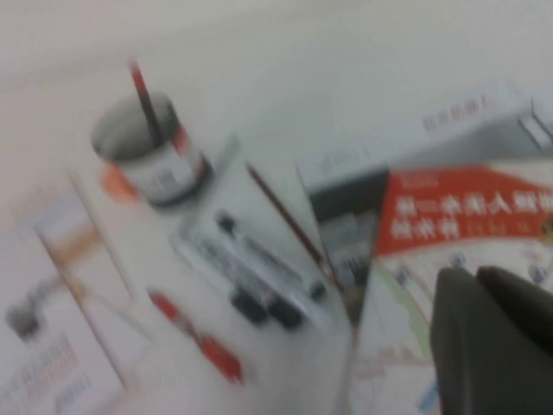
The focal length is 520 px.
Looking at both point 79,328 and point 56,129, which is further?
point 56,129

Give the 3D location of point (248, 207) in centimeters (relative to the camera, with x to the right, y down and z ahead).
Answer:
(-2.1, -0.6, 52.4)

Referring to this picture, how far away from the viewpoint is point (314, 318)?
1.346 ft

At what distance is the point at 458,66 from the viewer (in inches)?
21.10

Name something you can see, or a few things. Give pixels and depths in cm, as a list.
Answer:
- book [458,216]: 40.7 cm

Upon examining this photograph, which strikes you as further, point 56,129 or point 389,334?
point 56,129

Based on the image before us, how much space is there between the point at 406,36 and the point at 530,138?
217mm

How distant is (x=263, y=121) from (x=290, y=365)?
302 mm

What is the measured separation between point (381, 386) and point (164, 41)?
0.657 metres

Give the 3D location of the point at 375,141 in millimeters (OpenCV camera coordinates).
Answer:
(104, -71, 513)

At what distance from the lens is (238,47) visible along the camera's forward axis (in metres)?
0.729

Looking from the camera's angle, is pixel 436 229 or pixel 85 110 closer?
pixel 436 229

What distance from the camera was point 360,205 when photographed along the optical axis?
46.9 cm

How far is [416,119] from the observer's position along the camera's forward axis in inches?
20.09

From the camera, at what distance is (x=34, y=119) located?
82.4 centimetres

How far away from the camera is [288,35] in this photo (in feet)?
2.295

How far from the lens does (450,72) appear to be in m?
0.534

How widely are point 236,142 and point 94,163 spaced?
0.205m
